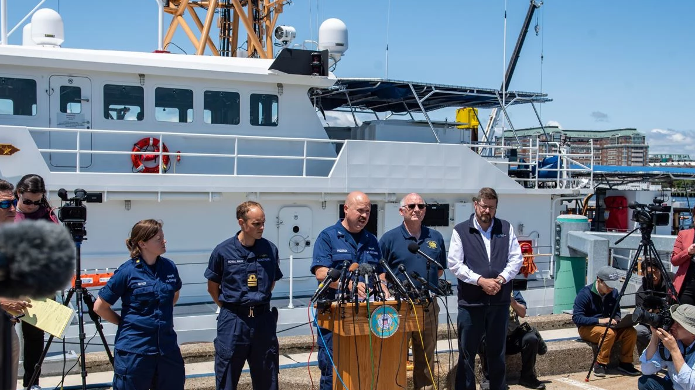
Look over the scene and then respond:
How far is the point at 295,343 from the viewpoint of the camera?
6.22 m

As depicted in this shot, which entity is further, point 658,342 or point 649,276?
point 649,276

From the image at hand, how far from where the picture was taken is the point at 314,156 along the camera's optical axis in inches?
424

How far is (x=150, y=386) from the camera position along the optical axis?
404 cm

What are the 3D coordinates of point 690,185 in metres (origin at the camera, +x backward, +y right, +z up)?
(-78.95, 42.45, 1.19)

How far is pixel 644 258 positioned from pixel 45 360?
5630 millimetres

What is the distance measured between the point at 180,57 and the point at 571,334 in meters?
6.80

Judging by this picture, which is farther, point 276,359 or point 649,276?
point 649,276

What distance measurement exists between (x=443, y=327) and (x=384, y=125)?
16.7 feet

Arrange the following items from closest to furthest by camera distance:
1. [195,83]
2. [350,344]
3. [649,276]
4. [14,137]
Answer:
[350,344] → [649,276] → [14,137] → [195,83]

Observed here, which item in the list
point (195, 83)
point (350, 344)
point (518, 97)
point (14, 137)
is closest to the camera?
point (350, 344)

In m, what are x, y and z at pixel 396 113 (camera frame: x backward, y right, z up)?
(-13.54, 1.05, 1.73)

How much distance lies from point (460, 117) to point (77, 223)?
10686 millimetres

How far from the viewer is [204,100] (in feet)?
32.2

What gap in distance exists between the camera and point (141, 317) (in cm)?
397

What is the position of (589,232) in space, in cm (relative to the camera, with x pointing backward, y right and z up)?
(-943, 358, -56)

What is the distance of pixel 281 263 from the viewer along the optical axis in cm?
942

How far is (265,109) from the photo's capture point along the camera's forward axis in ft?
33.5

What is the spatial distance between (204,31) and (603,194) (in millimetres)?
11561

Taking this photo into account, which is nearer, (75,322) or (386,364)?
(386,364)

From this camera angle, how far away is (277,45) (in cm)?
1186

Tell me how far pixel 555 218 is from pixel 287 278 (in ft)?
17.3

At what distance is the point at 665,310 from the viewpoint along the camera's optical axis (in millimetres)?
4419
